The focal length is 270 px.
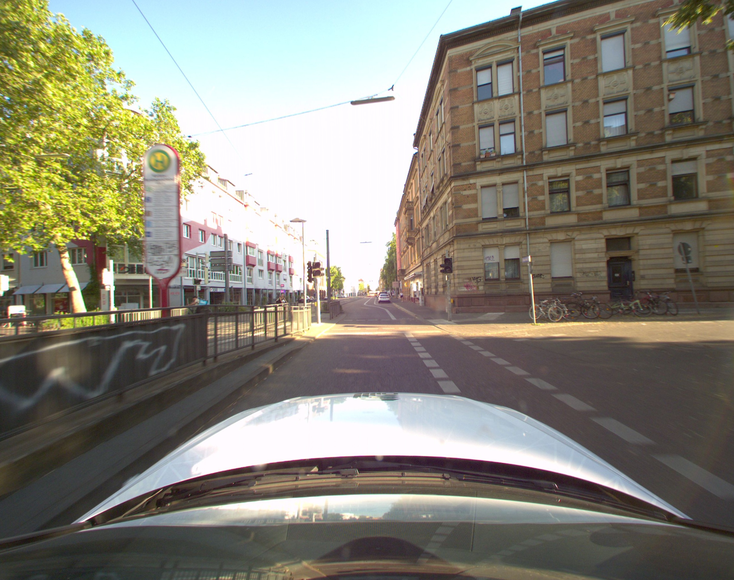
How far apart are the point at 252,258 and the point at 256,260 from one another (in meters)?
2.65

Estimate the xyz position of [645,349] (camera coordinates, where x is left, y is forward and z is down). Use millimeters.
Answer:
(-6188, 6216, 1376)

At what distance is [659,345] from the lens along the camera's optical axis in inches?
255

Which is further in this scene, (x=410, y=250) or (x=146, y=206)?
(x=410, y=250)

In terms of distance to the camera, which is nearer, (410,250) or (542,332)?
(542,332)

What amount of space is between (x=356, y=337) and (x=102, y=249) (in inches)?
1038

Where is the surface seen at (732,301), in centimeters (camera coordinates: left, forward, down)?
(-1756, 1338, 62)

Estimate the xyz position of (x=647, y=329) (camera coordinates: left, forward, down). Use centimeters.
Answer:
(-860, 857, 127)

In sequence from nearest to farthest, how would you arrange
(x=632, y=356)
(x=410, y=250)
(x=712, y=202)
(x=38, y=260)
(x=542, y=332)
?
(x=632, y=356)
(x=542, y=332)
(x=712, y=202)
(x=38, y=260)
(x=410, y=250)

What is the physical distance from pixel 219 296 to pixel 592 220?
43530 mm

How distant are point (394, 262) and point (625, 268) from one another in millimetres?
51190

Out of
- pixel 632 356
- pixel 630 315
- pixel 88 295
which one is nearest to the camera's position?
pixel 632 356

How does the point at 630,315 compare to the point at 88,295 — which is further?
the point at 88,295

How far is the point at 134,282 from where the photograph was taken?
2425 cm

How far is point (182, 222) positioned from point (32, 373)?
8.03ft

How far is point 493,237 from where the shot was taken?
16509mm

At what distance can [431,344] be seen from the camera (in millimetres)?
7561

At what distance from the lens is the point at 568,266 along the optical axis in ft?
51.5

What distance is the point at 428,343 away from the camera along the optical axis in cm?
779

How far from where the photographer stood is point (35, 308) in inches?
996

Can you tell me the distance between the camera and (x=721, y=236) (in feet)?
44.6

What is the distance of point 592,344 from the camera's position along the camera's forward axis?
22.7 ft

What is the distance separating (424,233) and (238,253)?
89.9 ft
